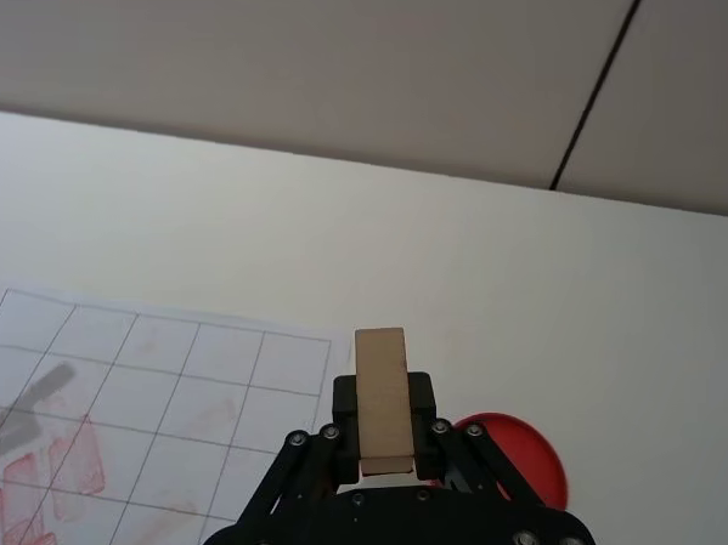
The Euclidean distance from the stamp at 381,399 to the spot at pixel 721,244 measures 34.7 cm.
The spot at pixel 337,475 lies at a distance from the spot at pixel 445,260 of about 22.1 cm.
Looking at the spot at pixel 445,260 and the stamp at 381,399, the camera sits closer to the stamp at 381,399.
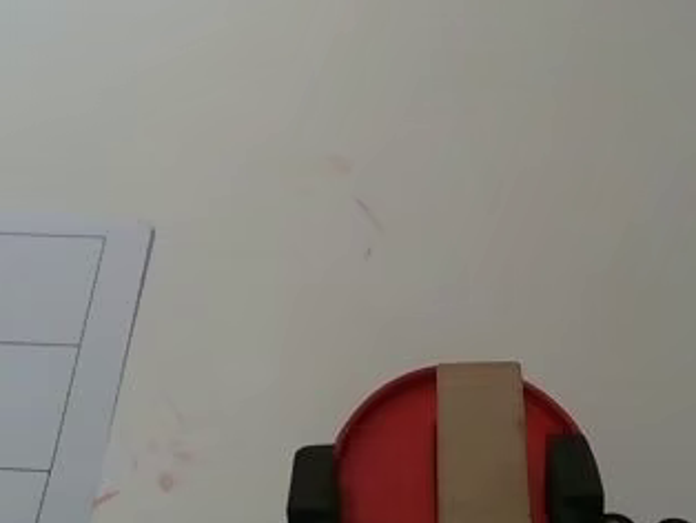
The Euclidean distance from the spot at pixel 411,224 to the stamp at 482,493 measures 11.0 cm.
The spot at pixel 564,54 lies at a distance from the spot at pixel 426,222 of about 9.6 cm.
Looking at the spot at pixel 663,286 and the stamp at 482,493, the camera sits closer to the stamp at 482,493.
